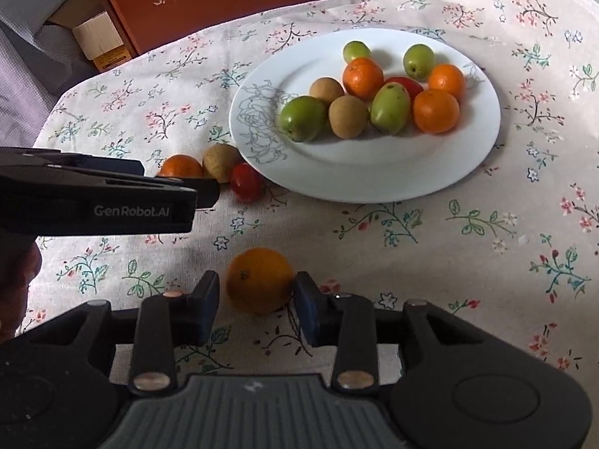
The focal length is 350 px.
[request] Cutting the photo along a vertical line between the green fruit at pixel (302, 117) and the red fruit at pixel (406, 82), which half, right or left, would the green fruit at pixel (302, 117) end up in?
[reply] Left
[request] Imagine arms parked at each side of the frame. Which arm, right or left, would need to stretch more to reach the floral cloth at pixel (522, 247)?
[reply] Left
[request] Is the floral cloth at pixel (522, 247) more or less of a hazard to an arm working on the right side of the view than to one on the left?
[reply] More
